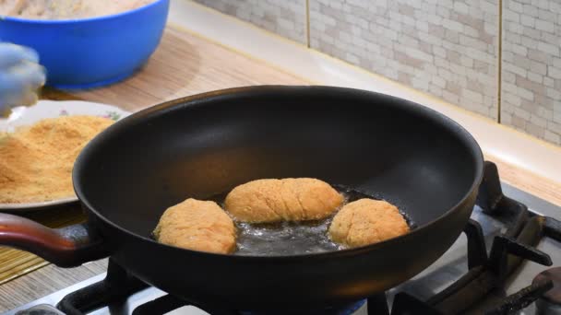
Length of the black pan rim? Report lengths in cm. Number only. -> 28.7
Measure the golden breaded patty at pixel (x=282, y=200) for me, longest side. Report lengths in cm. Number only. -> 8.5
